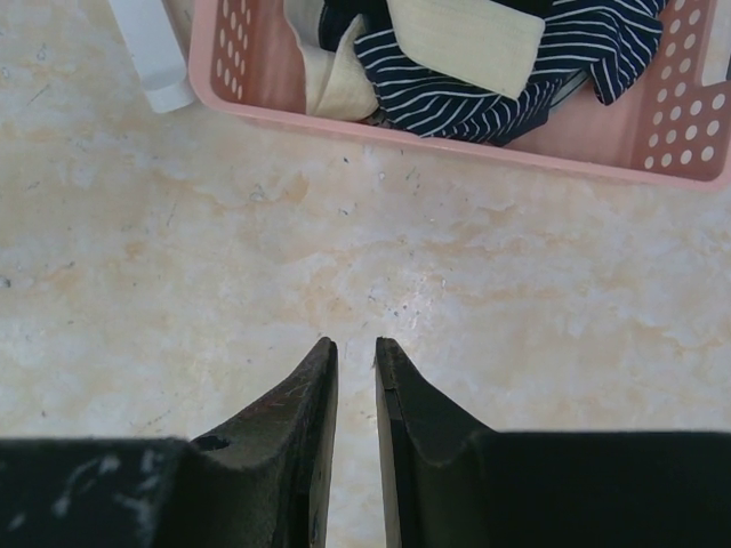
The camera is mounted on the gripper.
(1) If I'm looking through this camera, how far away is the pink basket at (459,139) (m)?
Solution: Somewhere near 0.263 m.
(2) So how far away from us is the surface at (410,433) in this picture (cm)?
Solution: It's roughly 7.5 cm from the lens.
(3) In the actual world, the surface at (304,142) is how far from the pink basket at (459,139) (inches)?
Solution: Around 4.4 in.
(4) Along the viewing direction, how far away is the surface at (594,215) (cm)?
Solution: That's 35.0 cm.
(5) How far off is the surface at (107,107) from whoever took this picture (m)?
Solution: 0.311 m or so.
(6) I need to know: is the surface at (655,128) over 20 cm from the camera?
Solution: Yes
